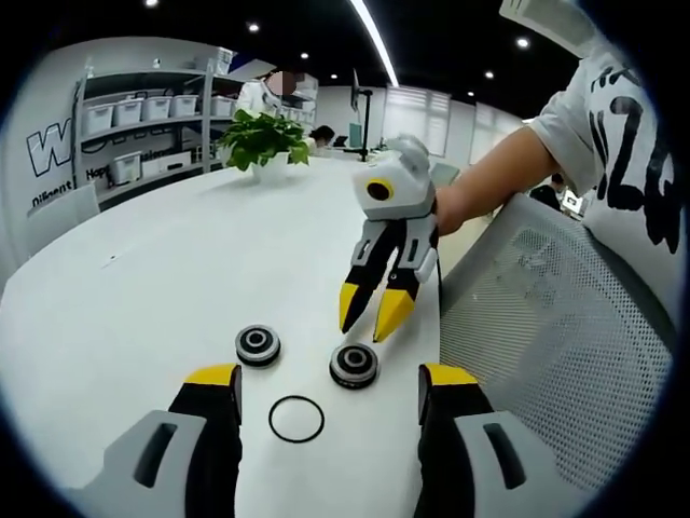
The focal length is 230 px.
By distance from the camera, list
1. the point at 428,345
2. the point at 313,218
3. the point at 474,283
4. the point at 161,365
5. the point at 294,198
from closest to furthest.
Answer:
1. the point at 161,365
2. the point at 428,345
3. the point at 474,283
4. the point at 313,218
5. the point at 294,198

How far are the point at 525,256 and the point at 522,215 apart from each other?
0.06m

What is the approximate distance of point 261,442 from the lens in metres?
0.12

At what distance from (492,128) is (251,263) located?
5.95 m

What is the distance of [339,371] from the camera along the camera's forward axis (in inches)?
6.86

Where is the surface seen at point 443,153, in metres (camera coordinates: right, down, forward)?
(2.474, -2.555, 4.503)

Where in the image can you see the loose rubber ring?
[297,418]

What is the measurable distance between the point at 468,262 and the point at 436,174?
1.08 m

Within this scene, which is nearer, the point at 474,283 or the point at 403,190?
the point at 403,190

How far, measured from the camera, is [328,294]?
0.29 metres

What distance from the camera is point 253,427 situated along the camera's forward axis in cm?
13.4

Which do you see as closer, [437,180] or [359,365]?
[359,365]

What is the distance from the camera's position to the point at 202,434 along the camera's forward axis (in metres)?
0.05

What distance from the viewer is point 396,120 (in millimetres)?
4557

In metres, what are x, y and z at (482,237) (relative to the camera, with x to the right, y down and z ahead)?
(0.213, -0.037, 0.287)

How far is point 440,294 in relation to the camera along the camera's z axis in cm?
31.5

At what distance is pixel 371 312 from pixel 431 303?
0.09m

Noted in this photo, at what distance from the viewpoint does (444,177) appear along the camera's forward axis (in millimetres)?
1031
